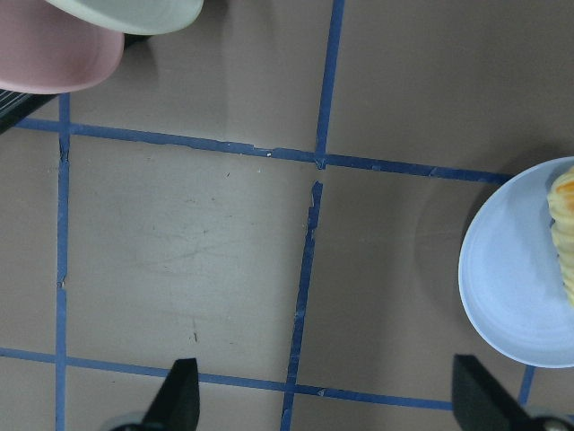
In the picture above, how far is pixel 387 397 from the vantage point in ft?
1.43

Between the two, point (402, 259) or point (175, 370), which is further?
point (402, 259)

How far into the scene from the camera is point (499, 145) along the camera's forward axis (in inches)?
15.01

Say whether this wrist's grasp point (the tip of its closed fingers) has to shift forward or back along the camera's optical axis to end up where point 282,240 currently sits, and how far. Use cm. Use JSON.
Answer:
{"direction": "forward", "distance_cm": 24.4}

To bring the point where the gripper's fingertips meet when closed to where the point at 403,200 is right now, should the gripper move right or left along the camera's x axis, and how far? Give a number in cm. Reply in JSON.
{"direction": "right", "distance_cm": 9.5}

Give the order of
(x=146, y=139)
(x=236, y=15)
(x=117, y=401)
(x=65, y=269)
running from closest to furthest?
(x=236, y=15)
(x=146, y=139)
(x=65, y=269)
(x=117, y=401)

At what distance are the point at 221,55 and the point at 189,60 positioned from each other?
0.03m

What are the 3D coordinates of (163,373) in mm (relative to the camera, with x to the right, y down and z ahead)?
(-134, 167, 436)

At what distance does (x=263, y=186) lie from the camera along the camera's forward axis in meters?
0.39

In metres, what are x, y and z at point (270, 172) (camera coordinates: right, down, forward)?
(-0.019, -0.040, 0.391)

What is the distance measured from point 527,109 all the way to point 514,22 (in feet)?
0.25

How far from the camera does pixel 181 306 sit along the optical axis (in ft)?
1.38

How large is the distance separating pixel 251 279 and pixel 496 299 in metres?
0.24

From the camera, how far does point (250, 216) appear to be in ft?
1.31

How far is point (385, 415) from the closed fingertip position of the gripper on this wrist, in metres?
0.33

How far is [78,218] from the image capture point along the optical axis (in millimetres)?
404

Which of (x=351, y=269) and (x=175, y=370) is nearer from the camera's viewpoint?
(x=175, y=370)

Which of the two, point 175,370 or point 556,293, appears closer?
point 175,370

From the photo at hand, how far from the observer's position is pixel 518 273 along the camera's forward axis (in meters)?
0.40

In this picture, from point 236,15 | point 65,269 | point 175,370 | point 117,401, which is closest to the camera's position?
point 175,370

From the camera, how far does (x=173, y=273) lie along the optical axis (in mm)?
413

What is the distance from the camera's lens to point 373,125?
380 millimetres

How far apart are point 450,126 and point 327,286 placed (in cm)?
19.1

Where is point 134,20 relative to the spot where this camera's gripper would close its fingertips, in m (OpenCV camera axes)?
(-0.108, -0.179, 0.096)

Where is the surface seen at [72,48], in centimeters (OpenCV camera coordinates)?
(-16.3, -12.3, 30.7)

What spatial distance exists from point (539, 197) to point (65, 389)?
1.697ft

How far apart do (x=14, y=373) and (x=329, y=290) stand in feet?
1.14
